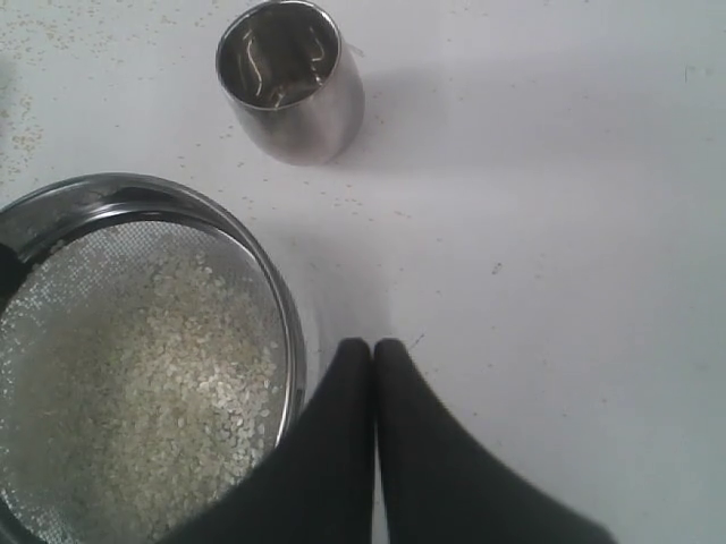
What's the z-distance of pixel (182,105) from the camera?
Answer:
36.2 cm.
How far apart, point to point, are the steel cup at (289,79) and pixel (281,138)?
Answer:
5.5 cm.
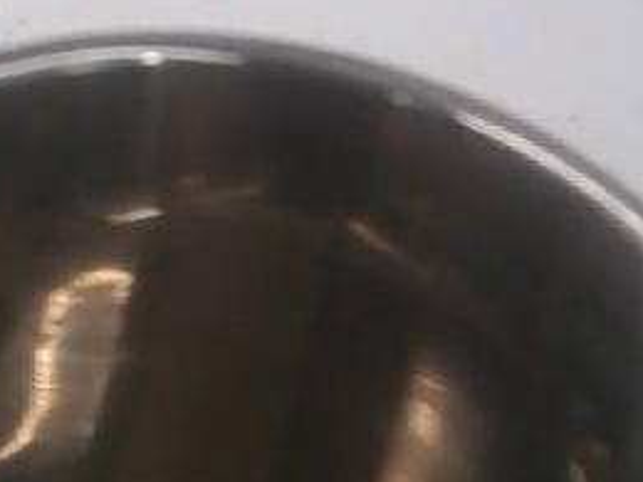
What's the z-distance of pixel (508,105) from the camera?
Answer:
27.2 cm.
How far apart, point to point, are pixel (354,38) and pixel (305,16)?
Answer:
1.4 cm.
